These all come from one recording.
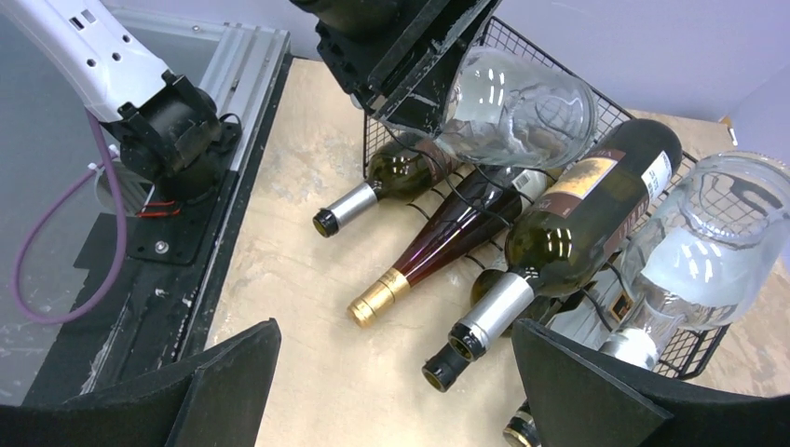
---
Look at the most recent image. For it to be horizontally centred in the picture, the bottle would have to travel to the left.
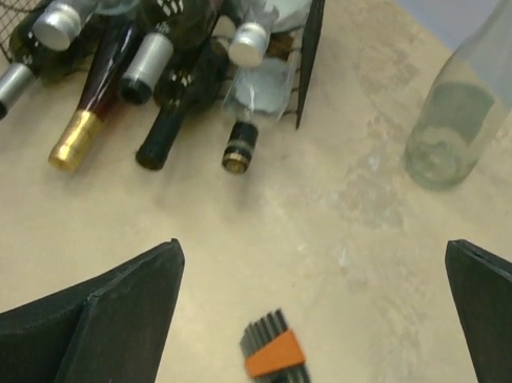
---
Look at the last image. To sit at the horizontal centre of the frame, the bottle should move left.
